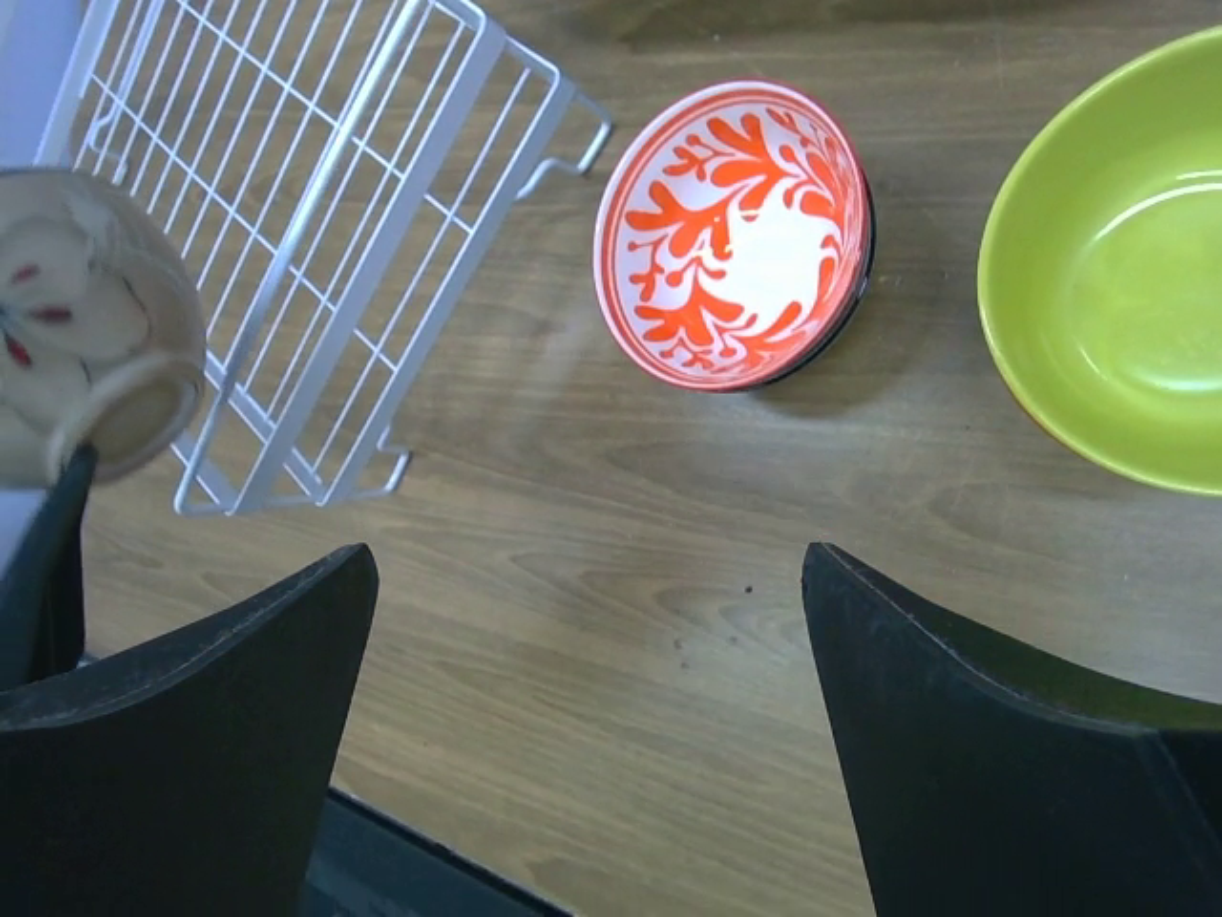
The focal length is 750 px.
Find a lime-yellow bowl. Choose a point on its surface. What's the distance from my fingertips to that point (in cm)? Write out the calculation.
Where the fingertips would meet: at (585, 562), depth ≈ 14.9 cm
Lime-yellow bowl: at (1100, 249), depth ≈ 21.9 cm
Forward = object depth - fingertip depth = 21.9 - 14.9 = 7.0 cm
Right of the fingertips ≈ 15.0 cm
Down from the fingertips ≈ -8.3 cm
Total distance = √(forward² + right² + down²) = √(7.0² + 15.0² + (-8.3)²) = 18.5 cm
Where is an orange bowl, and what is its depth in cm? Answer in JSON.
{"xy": [736, 220], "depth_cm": 32.3}
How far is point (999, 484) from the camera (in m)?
0.303
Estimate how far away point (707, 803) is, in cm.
36.6
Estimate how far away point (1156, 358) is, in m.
0.216
